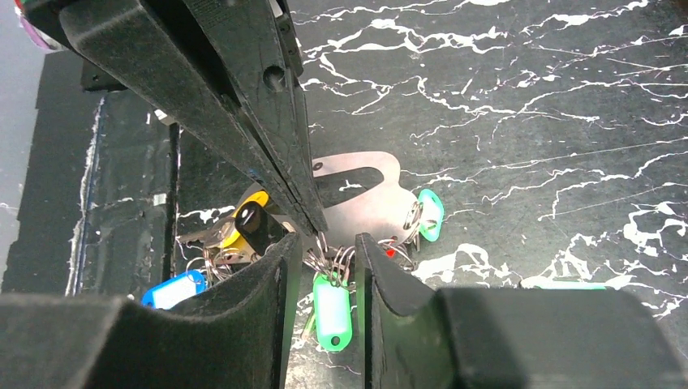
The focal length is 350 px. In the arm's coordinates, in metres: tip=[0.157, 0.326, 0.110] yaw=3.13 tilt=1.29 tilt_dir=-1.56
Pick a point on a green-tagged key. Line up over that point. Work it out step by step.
Green-tagged key: pixel (330, 296)
Going straight down, the gripper lands at: (342, 281)
Offset right in the picture ≈ -0.007 m
Offset up in the picture ≈ -0.011 m
Picture right, in the arm's axes = (cos(yaw), sin(yaw)) = (cos(3.13), sin(3.13)) = (-1.000, 0.012)
Picture up, in the arm's axes = (-sin(yaw), cos(yaw)) = (-0.012, -1.000)
Move = offset right * picture right + offset up * picture up = -0.007 * (-1.000, 0.012) + (-0.011) * (-0.012, -1.000) = (0.007, 0.011) m
Goal = tip + move = (0.157, 0.326) + (0.007, 0.011) = (0.164, 0.337) m
Length of the move = sqrt(0.007^2 + 0.011^2) = 0.013 m
Lined up before the move (within 0.02 m)? 0.013 < 0.02, so yes
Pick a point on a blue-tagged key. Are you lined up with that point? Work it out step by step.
Blue-tagged key: pixel (182, 287)
Going straight down, the gripper lands at: (342, 281)
Offset right in the picture ≈ -0.105 m
Offset up in the picture ≈ -0.003 m
Picture right, in the arm's axes = (cos(yaw), sin(yaw)) = (cos(3.13), sin(3.13)) = (-1.000, 0.012)
Picture up, in the arm's axes = (-sin(yaw), cos(yaw)) = (-0.012, -1.000)
Move = offset right * picture right + offset up * picture up = -0.105 * (-1.000, 0.012) + (-0.003) * (-0.012, -1.000) = (0.105, 0.002) m
Goal = tip + move = (0.157, 0.326) + (0.105, 0.002) = (0.262, 0.328) m
Length of the move = sqrt(0.105^2 + 0.002^2) = 0.105 m
Lined up (within 0.02 m)? 0.105 >= 0.02, so no
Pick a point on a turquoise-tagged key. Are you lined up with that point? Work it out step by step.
Turquoise-tagged key: pixel (433, 208)
Going straight down, the gripper lands at: (342, 281)
Offset right in the picture ≈ 0.062 m
Offset up in the picture ≈ 0.043 m
Picture right, in the arm's axes = (cos(yaw), sin(yaw)) = (cos(3.13), sin(3.13)) = (-1.000, 0.012)
Picture up, in the arm's axes = (-sin(yaw), cos(yaw)) = (-0.012, -1.000)
Move = offset right * picture right + offset up * picture up = 0.062 * (-1.000, 0.012) + 0.043 * (-0.012, -1.000) = (-0.063, -0.042) m
Goal = tip + move = (0.157, 0.326) + (-0.063, -0.042) = (0.094, 0.284) m
Length of the move = sqrt((-0.063)^2 + (-0.042)^2) = 0.076 m
Lined up (within 0.02 m)? 0.076 >= 0.02, so no
